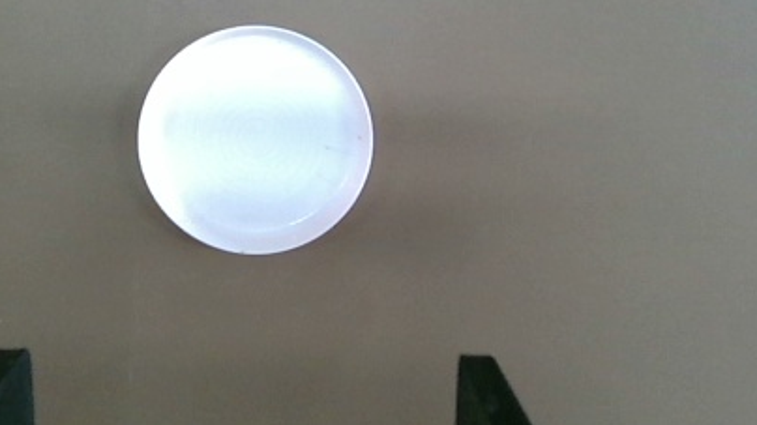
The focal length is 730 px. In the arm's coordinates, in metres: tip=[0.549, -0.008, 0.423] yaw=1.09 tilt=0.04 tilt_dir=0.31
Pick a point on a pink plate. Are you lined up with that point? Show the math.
Pink plate: pixel (255, 135)
Spot straight below the gripper: (266, 106)
Error right in the picture ≈ -0.009 m
Error up in the picture ≈ -0.024 m
Picture right, in the arm's axes = (cos(yaw), sin(yaw)) = (cos(1.09), sin(1.09)) = (0.462, 0.887)
Picture up, in the arm's axes = (-sin(yaw), cos(yaw)) = (-0.887, 0.462)
Move = error right · picture right + error up · picture up = -0.009 · (0.462, 0.887) + (-0.024) · (-0.887, 0.462) = (0.017, -0.019) m
Target = tip + move = (0.549, -0.008) + (0.017, -0.019) = (0.566, -0.027) m
Distance to move = √(0.017² + (-0.019)²) = 0.025 m
Lined up (within 0.02 m)? 0.025 ≥ 0.02, so no
